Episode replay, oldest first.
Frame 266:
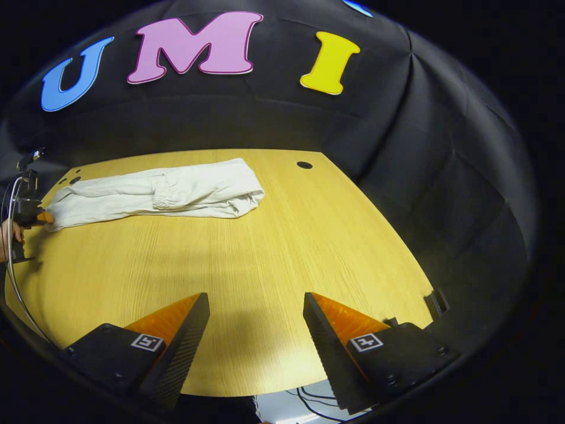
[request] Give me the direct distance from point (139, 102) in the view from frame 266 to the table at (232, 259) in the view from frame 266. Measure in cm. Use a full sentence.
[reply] The vector from point (139, 102) in the view from frame 266 to the table at (232, 259) in the view from frame 266 has a length of 57.1 centimetres.
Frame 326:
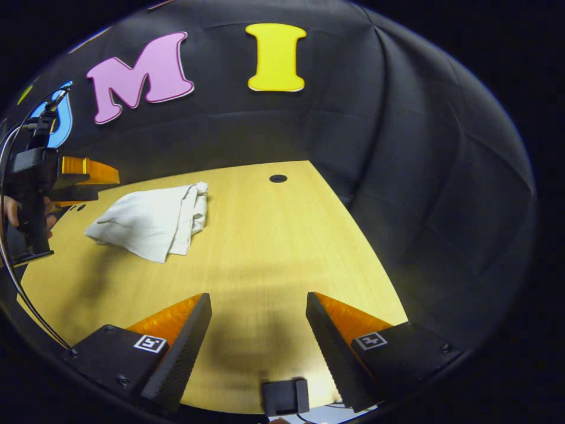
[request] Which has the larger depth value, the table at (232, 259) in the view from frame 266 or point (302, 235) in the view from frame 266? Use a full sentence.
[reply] Of the pair the table at (232, 259) in the view from frame 266 and point (302, 235) in the view from frame 266, the one farther out is point (302, 235) in the view from frame 266.
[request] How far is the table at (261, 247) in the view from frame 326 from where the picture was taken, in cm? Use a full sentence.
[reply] The distance from the camera to the table at (261, 247) in the view from frame 326 comes out to 34.8 centimetres.
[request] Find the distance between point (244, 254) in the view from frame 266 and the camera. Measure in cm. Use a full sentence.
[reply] Along the camera's viewing axis, point (244, 254) in the view from frame 266 is 32.5 centimetres out.
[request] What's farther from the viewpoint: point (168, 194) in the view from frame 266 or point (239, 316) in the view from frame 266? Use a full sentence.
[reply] Between point (168, 194) in the view from frame 266 and point (239, 316) in the view from frame 266, the more distant from the lens is point (168, 194) in the view from frame 266.
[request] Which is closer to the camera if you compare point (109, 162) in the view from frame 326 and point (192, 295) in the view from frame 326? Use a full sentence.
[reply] Comparing point (109, 162) in the view from frame 326 and point (192, 295) in the view from frame 326, the smaller distance from the camera belongs to point (192, 295) in the view from frame 326.
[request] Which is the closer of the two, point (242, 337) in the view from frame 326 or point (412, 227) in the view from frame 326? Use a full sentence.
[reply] Between point (242, 337) in the view from frame 326 and point (412, 227) in the view from frame 326, the one closer to the camera is point (242, 337) in the view from frame 326.
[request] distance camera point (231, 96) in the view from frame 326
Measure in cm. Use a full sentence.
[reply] As far as I can tell, point (231, 96) in the view from frame 326 is 44.2 centimetres from the camera.
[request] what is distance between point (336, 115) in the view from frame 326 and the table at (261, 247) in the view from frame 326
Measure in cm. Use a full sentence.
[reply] The 3D distance between point (336, 115) in the view from frame 326 and the table at (261, 247) in the view from frame 326 comes to 56.2 centimetres.
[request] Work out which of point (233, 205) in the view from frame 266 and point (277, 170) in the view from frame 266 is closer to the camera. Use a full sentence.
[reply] Of the two, point (233, 205) in the view from frame 266 and point (277, 170) in the view from frame 266, the one nearest the camera is point (233, 205) in the view from frame 266.
